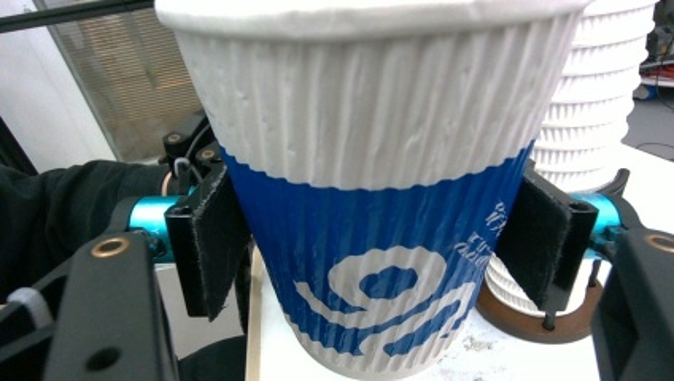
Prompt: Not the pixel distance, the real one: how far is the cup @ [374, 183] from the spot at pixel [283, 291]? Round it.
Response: 5 cm

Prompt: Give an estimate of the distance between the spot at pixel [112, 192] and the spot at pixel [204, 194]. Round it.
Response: 28 cm

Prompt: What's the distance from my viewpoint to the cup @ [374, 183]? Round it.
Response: 6 cm

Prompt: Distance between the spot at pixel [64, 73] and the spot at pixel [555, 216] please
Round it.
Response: 264 cm

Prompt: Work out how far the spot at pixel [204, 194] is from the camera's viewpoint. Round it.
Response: 8 cm

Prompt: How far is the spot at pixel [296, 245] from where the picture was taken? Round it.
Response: 7 cm

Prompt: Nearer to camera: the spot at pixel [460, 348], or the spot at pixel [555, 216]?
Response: The spot at pixel [555, 216]

